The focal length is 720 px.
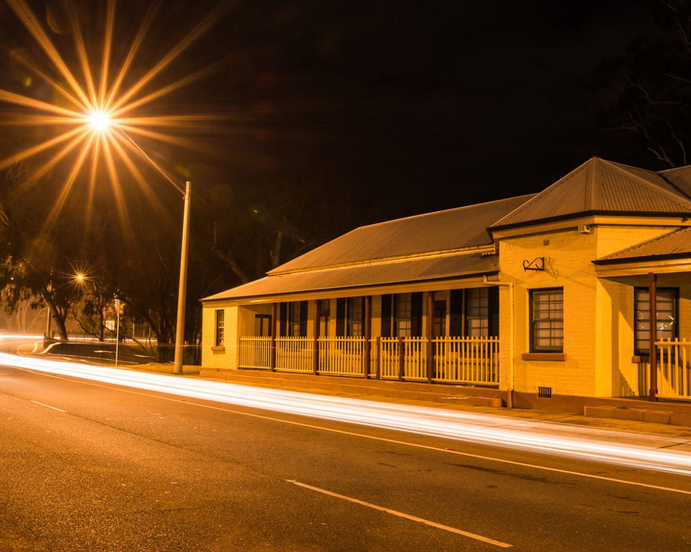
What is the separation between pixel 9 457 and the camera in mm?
9854

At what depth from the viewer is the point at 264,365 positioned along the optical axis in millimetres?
27583

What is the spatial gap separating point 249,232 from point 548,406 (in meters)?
34.2

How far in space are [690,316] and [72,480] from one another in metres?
13.5

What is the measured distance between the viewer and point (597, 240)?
16197 mm

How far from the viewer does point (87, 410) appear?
1562 centimetres

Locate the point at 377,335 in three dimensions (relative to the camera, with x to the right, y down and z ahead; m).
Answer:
(1.17, 2.12, 25.64)

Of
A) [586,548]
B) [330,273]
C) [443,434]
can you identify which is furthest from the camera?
[330,273]

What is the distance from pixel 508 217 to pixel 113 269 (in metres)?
34.4

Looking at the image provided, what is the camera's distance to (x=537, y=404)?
17109 mm

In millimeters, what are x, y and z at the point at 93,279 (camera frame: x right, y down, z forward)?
(-17124, 243, 49901)

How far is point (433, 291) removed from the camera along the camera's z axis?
20734 millimetres

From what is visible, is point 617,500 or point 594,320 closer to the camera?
point 617,500

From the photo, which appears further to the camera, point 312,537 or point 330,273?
point 330,273

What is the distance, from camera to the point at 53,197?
51.2 m

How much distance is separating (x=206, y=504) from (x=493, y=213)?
19137 millimetres

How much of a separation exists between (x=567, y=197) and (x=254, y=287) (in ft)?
51.3

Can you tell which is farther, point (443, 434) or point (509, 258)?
point (509, 258)

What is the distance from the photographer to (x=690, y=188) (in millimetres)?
18467

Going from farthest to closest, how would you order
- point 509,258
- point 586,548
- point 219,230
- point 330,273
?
point 219,230, point 330,273, point 509,258, point 586,548

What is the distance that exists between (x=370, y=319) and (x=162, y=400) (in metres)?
7.93

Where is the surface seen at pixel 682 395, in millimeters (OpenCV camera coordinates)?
(7203, 2556, 14946)

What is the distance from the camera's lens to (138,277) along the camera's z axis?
46094 millimetres
